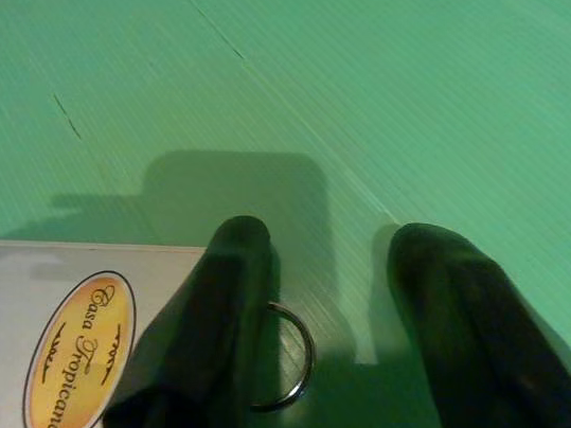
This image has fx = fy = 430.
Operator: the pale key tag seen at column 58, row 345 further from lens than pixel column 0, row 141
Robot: No
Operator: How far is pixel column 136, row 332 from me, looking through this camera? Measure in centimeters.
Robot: That's 10.1 centimeters.
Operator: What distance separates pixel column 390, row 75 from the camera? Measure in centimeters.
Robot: Looks like 13.3 centimeters.
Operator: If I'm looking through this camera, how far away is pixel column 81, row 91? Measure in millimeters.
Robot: 139 millimeters or so.
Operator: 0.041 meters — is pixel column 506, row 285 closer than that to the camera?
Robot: No
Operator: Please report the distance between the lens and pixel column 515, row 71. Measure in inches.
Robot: Close to 5.1 inches.
